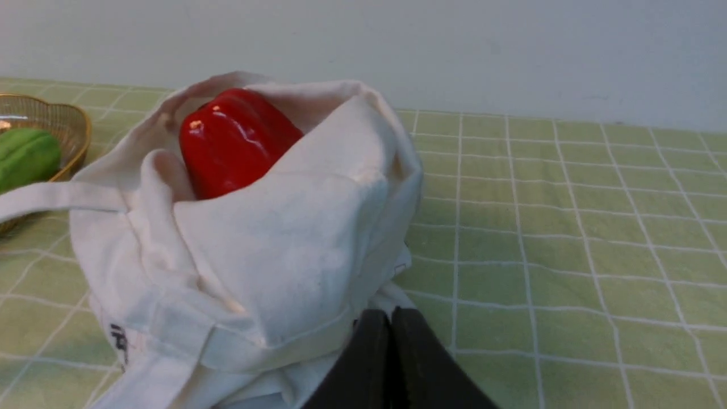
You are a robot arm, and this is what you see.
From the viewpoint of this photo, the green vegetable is 41.6 cm away.
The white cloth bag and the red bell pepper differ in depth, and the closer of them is the white cloth bag.
